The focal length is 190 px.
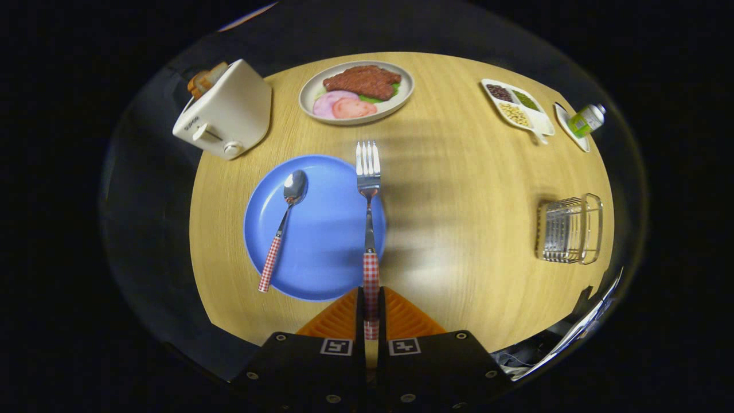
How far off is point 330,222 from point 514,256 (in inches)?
10.91

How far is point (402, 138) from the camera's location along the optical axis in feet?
0.832

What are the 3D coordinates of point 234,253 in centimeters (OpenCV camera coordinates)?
(-24.3, 8.0, 26.3)

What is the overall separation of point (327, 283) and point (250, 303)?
0.183m

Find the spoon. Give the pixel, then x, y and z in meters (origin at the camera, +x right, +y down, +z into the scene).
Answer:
(272, 257), at (-0.128, 0.064, 0.214)

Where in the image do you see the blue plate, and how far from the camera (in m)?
[321, 240], 0.242 m

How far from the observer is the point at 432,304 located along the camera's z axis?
0.224 metres

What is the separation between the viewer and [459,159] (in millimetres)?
240

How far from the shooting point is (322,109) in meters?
0.256

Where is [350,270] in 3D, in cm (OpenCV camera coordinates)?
(-2.8, 8.2, 22.8)

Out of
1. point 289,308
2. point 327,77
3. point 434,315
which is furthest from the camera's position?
point 327,77

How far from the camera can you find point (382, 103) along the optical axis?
10.18 inches

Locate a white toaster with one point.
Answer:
[226, 112]

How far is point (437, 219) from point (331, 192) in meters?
0.146

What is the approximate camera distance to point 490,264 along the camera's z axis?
0.722 ft

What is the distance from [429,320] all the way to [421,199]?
0.603ft

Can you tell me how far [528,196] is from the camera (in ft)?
0.720

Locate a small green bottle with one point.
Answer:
[586,119]

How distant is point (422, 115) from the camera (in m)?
0.254

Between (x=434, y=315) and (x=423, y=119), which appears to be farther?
(x=423, y=119)

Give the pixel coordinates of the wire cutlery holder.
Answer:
[569,229]

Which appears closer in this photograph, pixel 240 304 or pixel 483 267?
pixel 483 267

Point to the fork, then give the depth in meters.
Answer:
[368, 189], 0.178 meters
